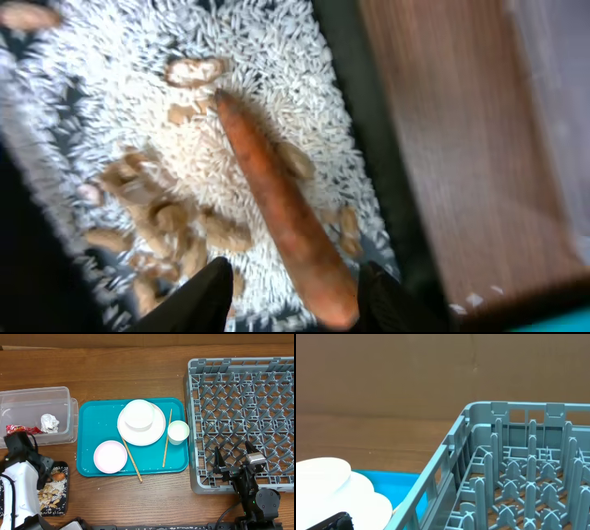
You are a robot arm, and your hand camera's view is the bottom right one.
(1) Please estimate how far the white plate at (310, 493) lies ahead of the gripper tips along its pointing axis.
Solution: Around 0.198 metres
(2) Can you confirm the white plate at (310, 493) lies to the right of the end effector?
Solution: No
